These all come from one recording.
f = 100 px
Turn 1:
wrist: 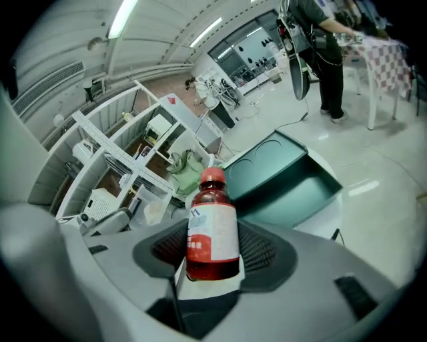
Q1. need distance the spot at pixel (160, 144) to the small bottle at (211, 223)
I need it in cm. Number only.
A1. 126.3

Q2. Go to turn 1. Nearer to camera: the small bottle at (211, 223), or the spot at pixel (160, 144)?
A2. small bottle at (211, 223)

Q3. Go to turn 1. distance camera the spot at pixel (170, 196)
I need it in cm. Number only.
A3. 103.8

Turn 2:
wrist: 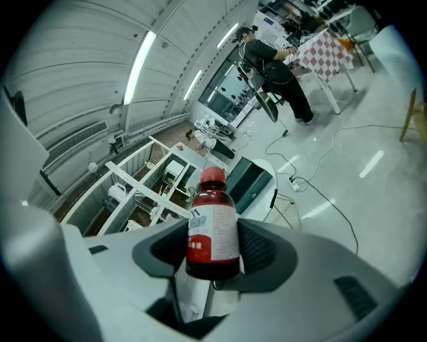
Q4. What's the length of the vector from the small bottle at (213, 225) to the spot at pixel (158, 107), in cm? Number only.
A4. 367.7

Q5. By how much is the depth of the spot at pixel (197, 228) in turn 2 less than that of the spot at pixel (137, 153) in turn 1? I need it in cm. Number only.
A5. 98.2

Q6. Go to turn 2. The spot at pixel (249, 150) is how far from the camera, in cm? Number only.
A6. 225.4

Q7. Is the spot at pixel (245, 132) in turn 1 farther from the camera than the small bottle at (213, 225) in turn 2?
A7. Yes

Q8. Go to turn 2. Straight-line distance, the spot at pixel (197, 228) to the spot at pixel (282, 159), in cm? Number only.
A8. 152.1

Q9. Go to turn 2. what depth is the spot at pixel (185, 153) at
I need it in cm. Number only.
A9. 209.5

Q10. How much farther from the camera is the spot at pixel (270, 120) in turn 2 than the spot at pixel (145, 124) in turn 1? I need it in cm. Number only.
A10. 73.1

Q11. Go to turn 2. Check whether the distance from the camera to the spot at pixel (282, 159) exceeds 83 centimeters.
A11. Yes

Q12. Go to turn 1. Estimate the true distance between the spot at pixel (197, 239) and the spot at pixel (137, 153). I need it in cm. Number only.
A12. 136.7

